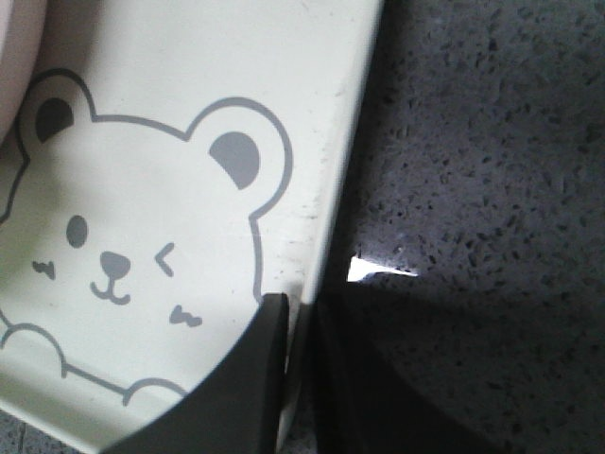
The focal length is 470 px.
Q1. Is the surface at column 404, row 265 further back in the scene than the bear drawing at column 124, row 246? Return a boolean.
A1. false

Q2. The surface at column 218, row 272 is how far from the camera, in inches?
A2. About 5.4 in from the camera.

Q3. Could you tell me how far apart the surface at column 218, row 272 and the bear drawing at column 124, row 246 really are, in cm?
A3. About 3.5 cm.

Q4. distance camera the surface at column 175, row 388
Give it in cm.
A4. I'd say 14.2 cm.

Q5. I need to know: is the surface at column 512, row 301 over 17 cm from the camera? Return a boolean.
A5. false

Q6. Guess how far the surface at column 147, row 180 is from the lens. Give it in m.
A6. Approximately 0.144 m.

